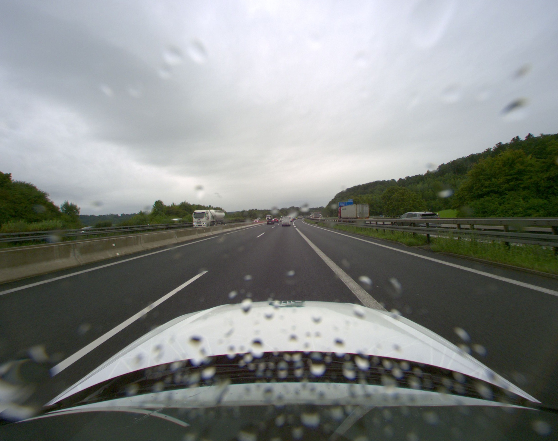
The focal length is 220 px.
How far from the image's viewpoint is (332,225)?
31974 millimetres

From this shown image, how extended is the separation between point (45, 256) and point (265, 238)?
12338 millimetres

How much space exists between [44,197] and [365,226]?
204 ft

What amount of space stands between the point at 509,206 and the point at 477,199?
29.2 ft

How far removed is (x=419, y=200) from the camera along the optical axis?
5017 centimetres

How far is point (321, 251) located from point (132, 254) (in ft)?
28.3

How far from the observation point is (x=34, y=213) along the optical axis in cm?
4147

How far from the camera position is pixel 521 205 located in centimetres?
2182

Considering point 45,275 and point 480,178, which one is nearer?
point 45,275

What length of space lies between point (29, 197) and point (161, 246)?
51.3m

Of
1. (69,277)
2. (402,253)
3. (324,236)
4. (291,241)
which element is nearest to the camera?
(69,277)

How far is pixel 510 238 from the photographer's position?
272 inches

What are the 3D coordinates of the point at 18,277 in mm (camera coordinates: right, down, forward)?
(-7003, 1511, 6145)

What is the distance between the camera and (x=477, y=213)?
27459 millimetres

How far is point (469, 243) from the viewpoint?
8.36 meters

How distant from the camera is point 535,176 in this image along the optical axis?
857 inches

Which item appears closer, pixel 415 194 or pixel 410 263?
pixel 410 263

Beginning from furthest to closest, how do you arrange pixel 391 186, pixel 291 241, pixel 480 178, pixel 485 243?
pixel 391 186, pixel 480 178, pixel 291 241, pixel 485 243

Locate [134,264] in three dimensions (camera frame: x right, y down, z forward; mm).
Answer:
(-5118, 1540, 7974)

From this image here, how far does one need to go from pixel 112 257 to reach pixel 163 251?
2093 mm

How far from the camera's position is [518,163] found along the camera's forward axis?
2491cm

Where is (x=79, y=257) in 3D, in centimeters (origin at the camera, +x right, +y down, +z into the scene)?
(-713, 130, 811)

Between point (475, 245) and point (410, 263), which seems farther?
point (475, 245)
